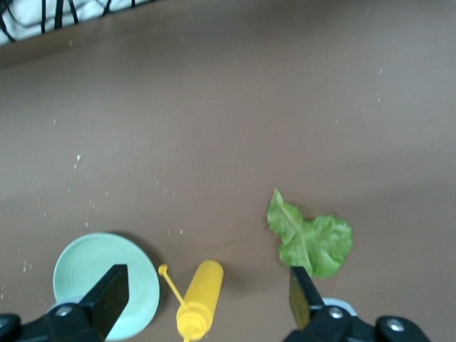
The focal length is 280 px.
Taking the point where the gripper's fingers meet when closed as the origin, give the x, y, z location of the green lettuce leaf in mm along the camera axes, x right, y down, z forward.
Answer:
(157, 63, 296)
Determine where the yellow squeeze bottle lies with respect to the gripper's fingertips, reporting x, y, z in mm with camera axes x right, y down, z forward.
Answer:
(-31, 116, 186)
